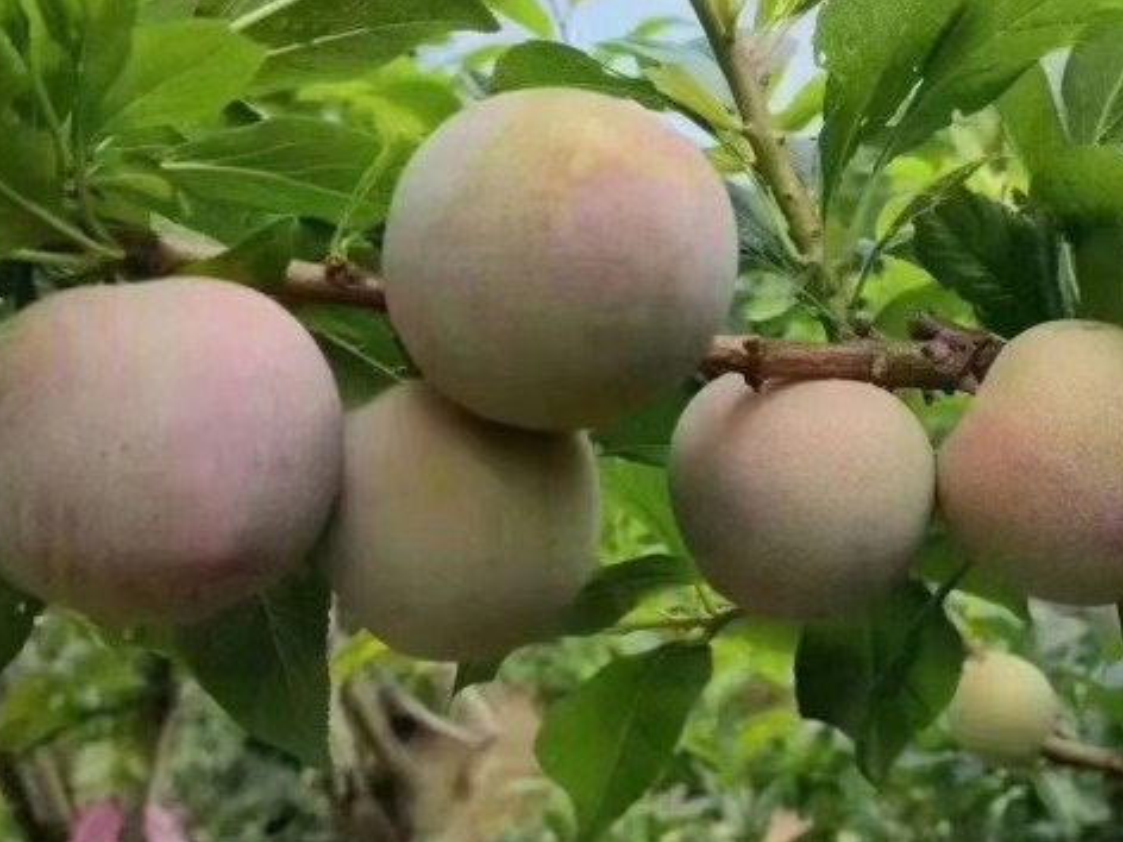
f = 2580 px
Query: Please report the distance between the lens and the red-blushed plum seen at (148,450). Give it in millimeters. No need to be exact. Don't use digits.
Result: three hundred thirty-six millimetres
Query: What depth does the camera see the brown woody branch seen at (748,357) at (millimeters)? No need to be exact. Don't use digits.
Result: three hundred ninety-one millimetres
Query: Find the distance between the plum cluster and the camera. Give it in millimeters. No need to be exact. Don't use digits.
Result: three hundred fifty millimetres
Query: In this picture, how far from the camera is the spot at (743,422) (millimeters)? No need to be exact. Don't use digits.
Result: three hundred ninety millimetres
